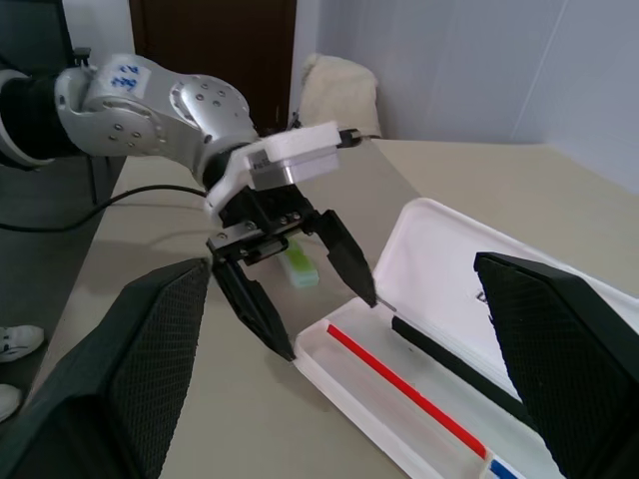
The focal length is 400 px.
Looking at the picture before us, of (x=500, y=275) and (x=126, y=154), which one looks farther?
(x=126, y=154)

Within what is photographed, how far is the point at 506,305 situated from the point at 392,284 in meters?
0.218

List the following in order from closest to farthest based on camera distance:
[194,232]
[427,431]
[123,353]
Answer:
1. [123,353]
2. [427,431]
3. [194,232]

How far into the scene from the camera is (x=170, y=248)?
0.369 m

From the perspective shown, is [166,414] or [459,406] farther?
[459,406]

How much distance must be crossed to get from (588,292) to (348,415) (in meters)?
0.188

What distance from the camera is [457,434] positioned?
0.230 m

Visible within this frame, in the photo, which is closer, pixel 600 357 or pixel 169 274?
pixel 600 357

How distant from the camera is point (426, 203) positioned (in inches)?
11.23

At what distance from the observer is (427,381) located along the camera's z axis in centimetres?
26.5

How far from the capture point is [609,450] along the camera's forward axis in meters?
0.061

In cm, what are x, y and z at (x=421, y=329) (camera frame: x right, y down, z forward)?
(7.9, 6.7, 28.7)

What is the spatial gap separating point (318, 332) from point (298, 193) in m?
0.100

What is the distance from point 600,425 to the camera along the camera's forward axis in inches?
2.47

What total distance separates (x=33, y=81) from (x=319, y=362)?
0.280m

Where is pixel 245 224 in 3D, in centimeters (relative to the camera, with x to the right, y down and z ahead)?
(-4.4, -1.0, 25.0)

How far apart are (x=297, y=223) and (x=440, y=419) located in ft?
0.497

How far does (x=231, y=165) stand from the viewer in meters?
0.228

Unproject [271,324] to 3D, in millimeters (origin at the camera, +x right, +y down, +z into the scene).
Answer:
(-25, 50, 230)

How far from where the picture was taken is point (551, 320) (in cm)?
7.1

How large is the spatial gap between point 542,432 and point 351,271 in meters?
0.194

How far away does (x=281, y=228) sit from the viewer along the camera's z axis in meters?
0.250

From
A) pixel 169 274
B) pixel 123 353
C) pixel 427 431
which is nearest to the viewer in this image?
pixel 123 353
